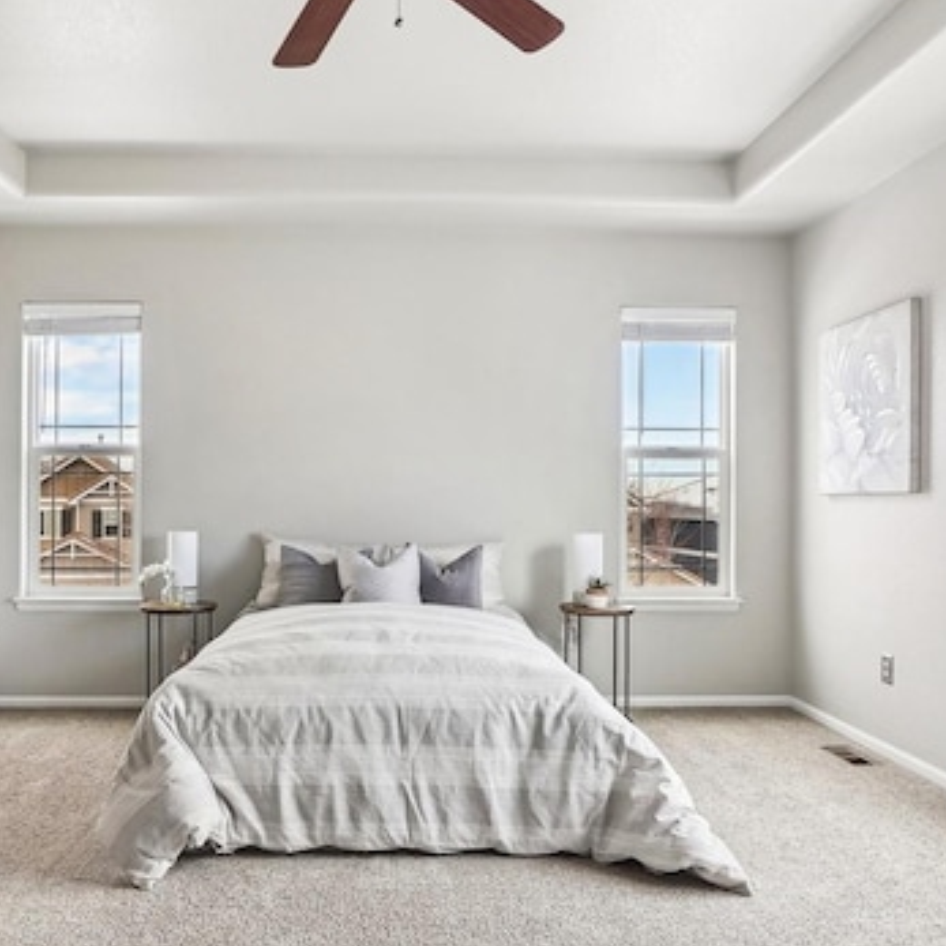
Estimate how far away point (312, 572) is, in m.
4.418
